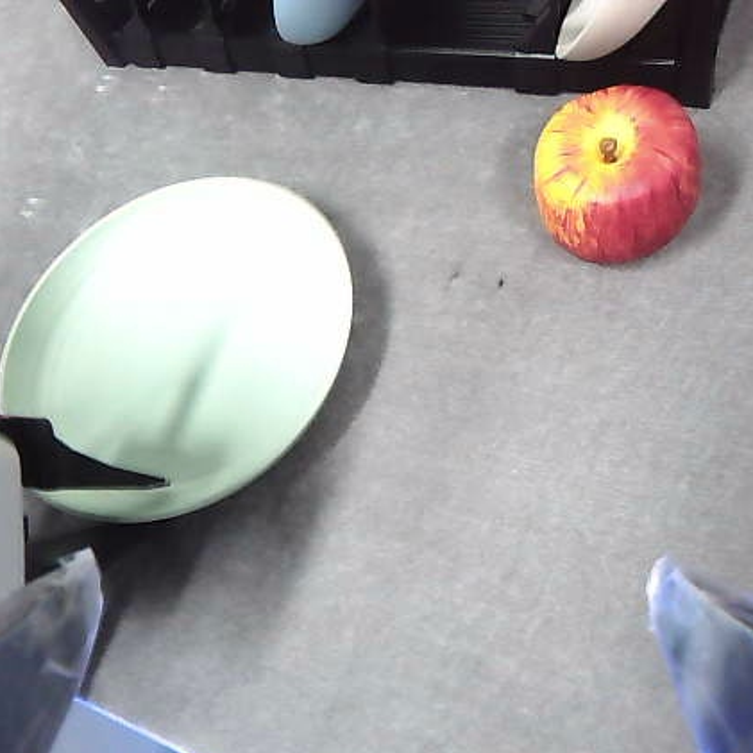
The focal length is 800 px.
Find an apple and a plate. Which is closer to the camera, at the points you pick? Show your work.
Apple: at (617, 174), depth: about 33.3 cm
Plate: at (190, 322), depth: about 44.4 cm
Compare the depths: 33.3 < 44.4
Answer: apple
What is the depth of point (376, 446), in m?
0.380
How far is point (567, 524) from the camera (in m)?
0.339
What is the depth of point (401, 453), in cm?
37.5
